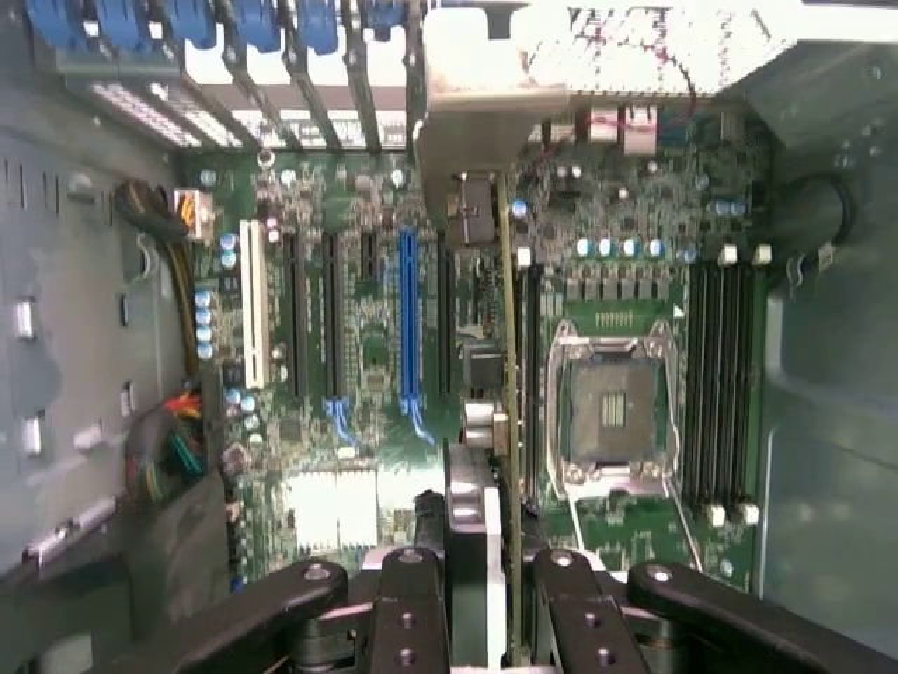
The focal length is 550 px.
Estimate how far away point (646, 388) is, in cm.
31.6
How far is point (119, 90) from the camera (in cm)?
20.0
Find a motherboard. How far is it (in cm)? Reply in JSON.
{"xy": [351, 326], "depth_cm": 30.3}
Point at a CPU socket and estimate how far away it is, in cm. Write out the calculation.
Pixel: (612, 435)
Edges: (611, 337), (611, 492)
Size in pixels = 492 - 337 = 155 px
Actual size ~ 8.7 cm
Depth = focal length * actual size / size in pixels = 550 * 8.7 / 155 = 30.9 cm
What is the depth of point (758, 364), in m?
0.321
